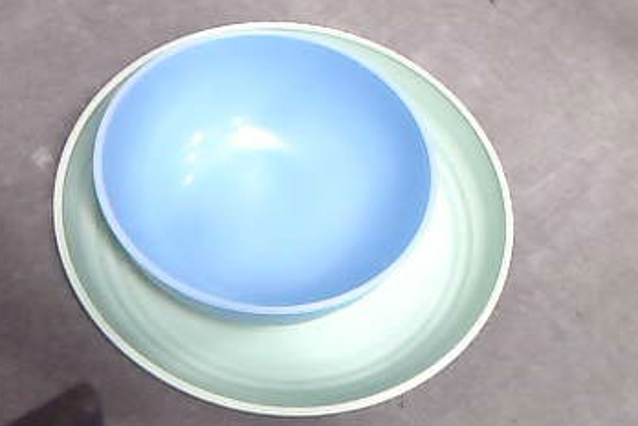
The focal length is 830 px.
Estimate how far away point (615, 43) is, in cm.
50.1
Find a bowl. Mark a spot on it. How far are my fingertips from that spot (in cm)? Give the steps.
Where the fingertips would meet: at (420, 403), depth ~ 12.3 cm
Bowl: at (263, 171), depth ~ 40.0 cm
Forward = object depth - fingertip depth = 40.0 - 12.3 = 27.7 cm
Right of the fingertips ~ -7.3 cm
Down from the fingertips ~ -4.5 cm
Distance = sqrt(forward**2 + right**2 + down**2) = sqrt(27.7**2 + (-7.3)**2 + (-4.5)**2) = 29.0 cm
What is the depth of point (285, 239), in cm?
38.0
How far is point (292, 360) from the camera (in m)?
0.353
